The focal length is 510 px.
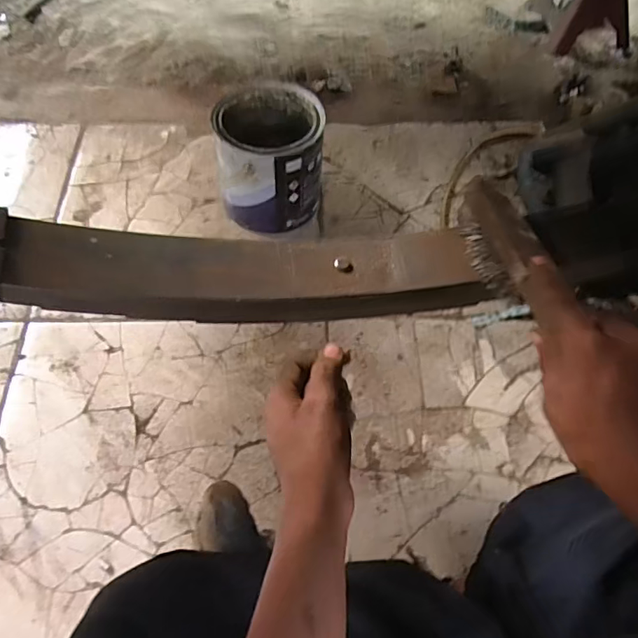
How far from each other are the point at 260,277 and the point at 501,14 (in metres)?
0.924

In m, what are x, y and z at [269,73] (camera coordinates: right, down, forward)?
(-0.089, -0.438, 0.916)

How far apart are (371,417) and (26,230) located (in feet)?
1.372

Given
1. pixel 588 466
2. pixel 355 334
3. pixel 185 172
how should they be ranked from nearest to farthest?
1. pixel 588 466
2. pixel 355 334
3. pixel 185 172

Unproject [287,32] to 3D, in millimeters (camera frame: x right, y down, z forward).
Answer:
(-59, -539, 969)

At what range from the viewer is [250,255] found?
0.423m

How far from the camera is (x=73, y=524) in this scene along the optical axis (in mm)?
545

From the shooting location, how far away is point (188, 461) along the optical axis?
23.10 inches

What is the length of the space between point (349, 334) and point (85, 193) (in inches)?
17.61

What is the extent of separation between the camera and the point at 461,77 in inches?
35.64

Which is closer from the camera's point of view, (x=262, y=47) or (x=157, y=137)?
(x=157, y=137)

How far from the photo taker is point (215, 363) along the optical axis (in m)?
0.648

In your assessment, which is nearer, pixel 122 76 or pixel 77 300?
pixel 77 300

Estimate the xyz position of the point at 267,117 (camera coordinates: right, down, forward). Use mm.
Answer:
(-74, -289, 736)

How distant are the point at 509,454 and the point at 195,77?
31.07 inches

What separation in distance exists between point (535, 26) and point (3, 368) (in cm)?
108.8

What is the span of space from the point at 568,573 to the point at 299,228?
54.2 centimetres

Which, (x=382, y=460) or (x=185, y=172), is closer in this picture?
(x=382, y=460)

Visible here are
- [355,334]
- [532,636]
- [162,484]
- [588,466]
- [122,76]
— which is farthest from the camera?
[122,76]

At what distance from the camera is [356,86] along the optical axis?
2.966 ft

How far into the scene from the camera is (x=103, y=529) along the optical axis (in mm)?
545

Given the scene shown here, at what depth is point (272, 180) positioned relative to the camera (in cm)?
66.1

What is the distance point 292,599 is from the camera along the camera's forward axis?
0.998ft
